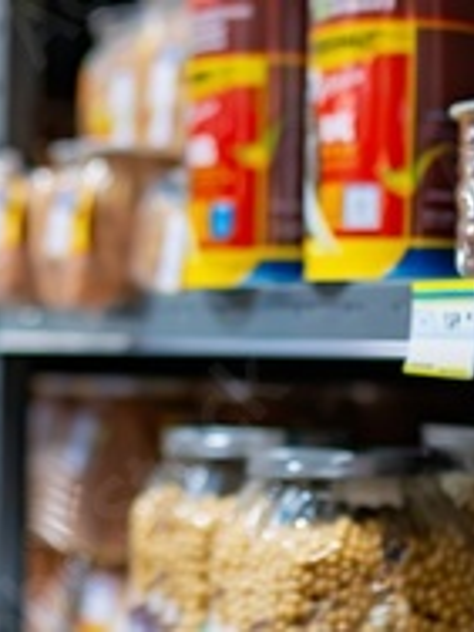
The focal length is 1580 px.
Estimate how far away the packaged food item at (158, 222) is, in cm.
130.3
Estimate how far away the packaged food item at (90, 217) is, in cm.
138.0
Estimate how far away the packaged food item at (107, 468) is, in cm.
162.5
